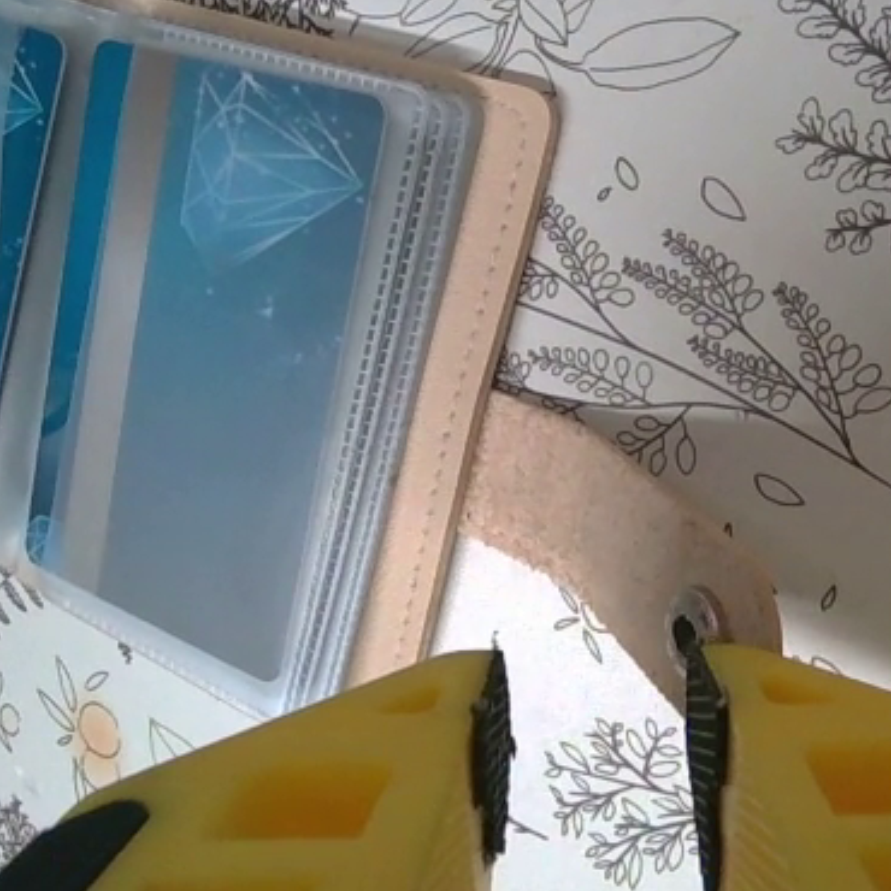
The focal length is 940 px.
> If the card holder near 222,335 slid sideways at a constant speed, which way, right or left, would get it out of the photo later?
right
> If I push the small metal stud near 699,612 from its left side, will it move toward the centre or away from the centre of the photo?
away from the centre
> Would the small metal stud near 699,612 mostly fit inside a crop of the image's left half?
no
